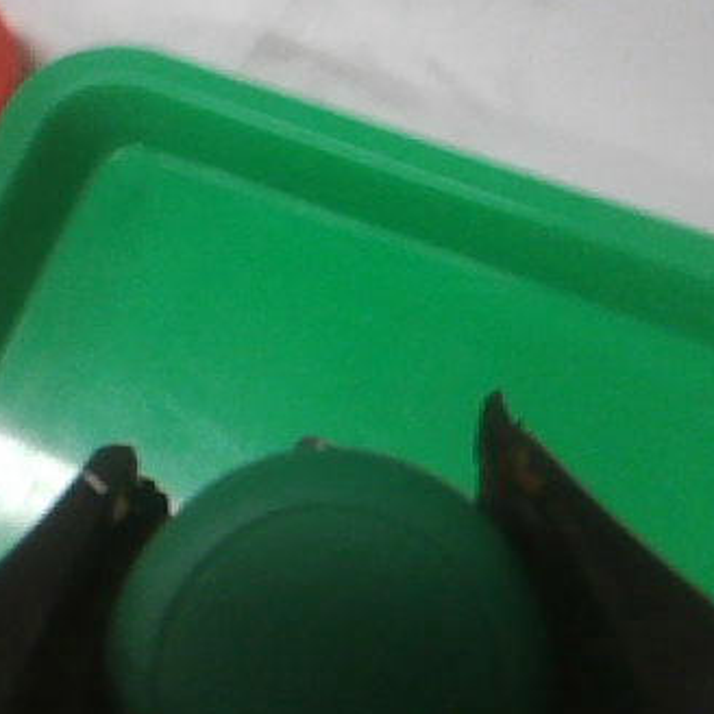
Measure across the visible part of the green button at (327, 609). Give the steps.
True size ≈ 3.5 cm
Opposite edges: (114, 609), (536, 609)
Size in pixels = 536 - 114 = 422 px
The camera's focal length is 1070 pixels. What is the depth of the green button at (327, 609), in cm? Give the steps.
Depth = focal length · true size / size in pixels = 1070 · 3.5 / 422 = 8.9 cm
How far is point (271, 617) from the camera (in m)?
0.088
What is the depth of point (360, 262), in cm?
32.8
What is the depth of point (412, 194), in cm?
31.3
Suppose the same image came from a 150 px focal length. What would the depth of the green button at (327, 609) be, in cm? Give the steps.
Depth = focal length · true size / size in pixels = 150 · 3.5 / 422 = 1.2 cm
